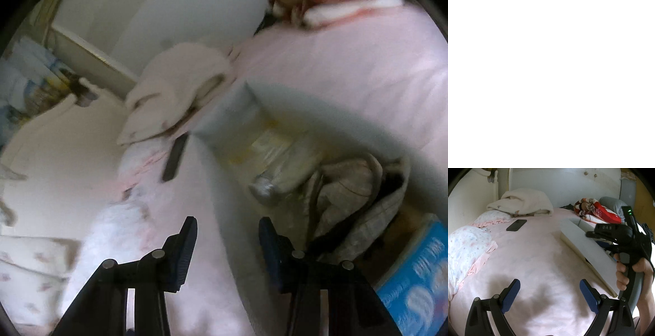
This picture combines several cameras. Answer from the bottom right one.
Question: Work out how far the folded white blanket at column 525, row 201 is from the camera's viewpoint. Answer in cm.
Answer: Around 53.3 cm

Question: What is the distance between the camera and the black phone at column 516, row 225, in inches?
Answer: Around 17.9 in

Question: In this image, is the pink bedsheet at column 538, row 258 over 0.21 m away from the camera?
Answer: Yes

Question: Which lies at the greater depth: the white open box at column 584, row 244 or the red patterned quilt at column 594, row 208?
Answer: The red patterned quilt

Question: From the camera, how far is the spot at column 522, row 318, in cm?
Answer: Around 13.3 cm

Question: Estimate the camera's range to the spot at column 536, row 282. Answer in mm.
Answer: Around 208 mm

